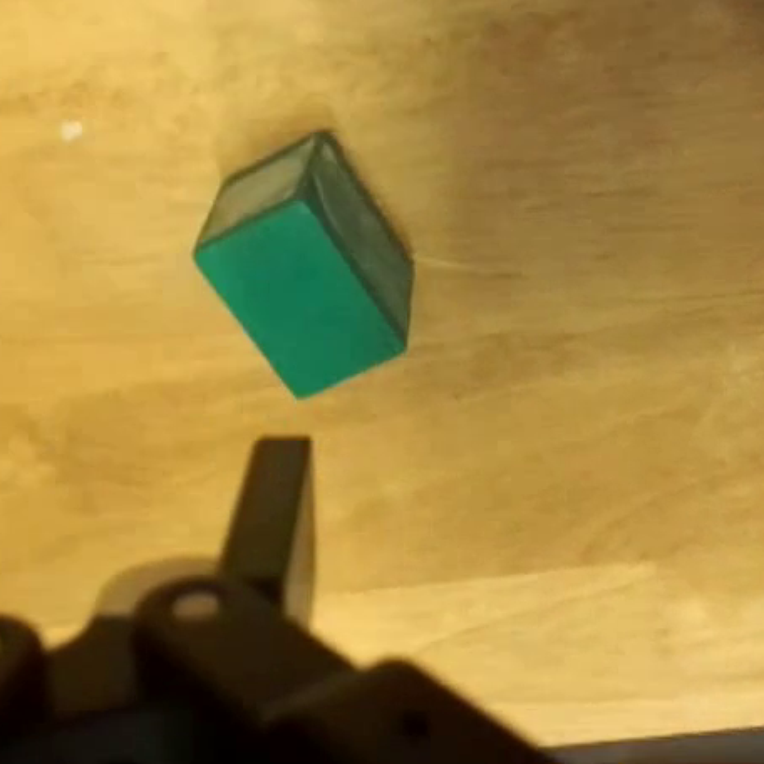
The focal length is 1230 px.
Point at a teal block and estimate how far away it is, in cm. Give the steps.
Position in the image: (300, 253)
Edge pixels: (245, 169), (371, 365)
Size in pixels = √((371 - 245)² + (365 - 169)²) = 233 px
Physical size ≈ 4.9 cm
Distance from the camera = focal length × physical size / size in pixels = 1230 × 4.9 / 233 = 25.9 cm
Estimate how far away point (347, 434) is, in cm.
30.7
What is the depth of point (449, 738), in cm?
8.9
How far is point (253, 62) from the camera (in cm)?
25.5
